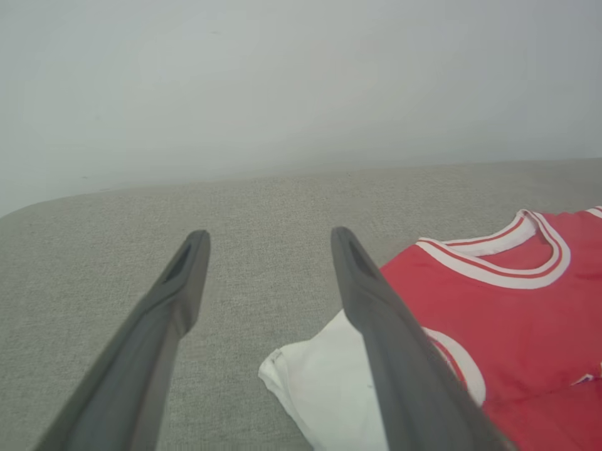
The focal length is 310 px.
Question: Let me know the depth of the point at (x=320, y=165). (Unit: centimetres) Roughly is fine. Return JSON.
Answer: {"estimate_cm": 60}

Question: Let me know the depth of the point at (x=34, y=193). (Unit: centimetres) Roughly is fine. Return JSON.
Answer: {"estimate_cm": 52}

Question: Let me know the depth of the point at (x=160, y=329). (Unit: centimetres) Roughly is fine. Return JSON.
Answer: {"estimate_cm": 7}

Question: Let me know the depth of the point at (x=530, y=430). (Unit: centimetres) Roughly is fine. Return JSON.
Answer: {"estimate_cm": 18}

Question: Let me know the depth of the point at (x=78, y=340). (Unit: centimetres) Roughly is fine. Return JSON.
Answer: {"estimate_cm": 22}

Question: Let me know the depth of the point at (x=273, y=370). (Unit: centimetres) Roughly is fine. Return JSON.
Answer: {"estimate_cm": 20}

